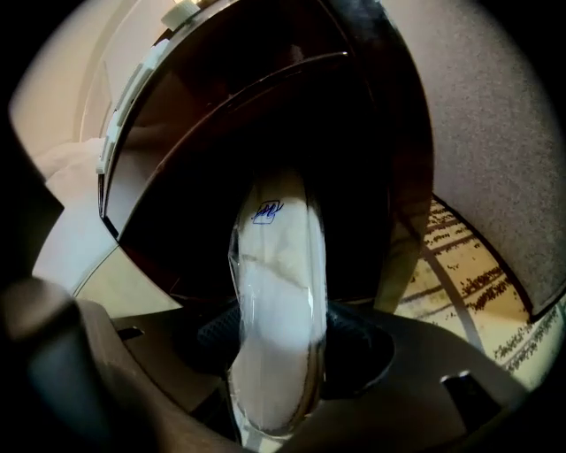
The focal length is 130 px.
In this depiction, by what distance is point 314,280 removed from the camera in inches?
2.87

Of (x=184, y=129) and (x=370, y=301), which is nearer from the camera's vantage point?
(x=184, y=129)

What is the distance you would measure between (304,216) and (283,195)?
0.025 metres

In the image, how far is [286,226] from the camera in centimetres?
9.4

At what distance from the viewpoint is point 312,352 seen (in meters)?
0.058

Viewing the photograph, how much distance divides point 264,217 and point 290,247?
3.2cm

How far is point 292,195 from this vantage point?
101 millimetres

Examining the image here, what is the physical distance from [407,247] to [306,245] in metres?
0.074

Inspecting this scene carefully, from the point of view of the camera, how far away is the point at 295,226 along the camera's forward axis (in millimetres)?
91

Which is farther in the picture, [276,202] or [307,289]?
[276,202]

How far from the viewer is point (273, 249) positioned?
9.1cm

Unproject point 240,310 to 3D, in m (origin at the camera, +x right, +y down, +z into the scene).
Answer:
(-0.028, 0.053, 0.076)

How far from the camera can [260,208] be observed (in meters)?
0.105

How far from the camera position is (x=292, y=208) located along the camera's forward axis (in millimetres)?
97

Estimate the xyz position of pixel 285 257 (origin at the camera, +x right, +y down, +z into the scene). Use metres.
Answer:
(0.001, 0.019, 0.085)

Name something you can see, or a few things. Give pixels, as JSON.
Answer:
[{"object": "white plastic-wrapped slipper", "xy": [276, 301]}]
